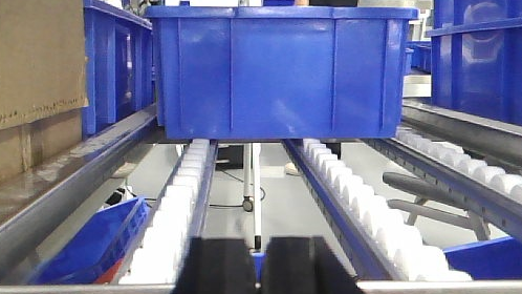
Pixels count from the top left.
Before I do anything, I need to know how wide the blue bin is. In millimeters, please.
It's about 175 mm across.
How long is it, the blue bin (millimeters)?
Approximately 331 mm.
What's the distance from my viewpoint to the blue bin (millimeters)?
It's roughly 679 mm from the lens.
